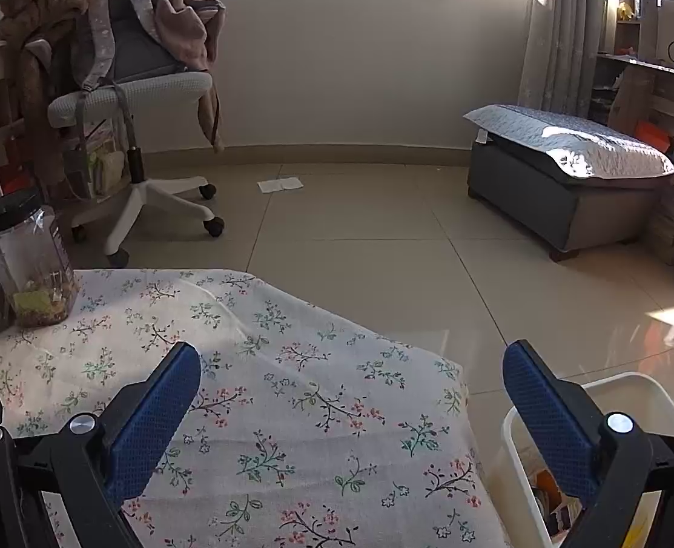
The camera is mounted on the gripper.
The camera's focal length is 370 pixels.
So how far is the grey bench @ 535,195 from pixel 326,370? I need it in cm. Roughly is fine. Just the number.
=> 97
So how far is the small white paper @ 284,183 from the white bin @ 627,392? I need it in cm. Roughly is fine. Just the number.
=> 138
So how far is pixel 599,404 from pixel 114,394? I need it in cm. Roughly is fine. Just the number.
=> 51
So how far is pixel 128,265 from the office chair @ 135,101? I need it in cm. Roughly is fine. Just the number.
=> 46
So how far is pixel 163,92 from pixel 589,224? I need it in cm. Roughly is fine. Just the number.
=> 126
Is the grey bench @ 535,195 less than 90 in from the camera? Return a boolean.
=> True
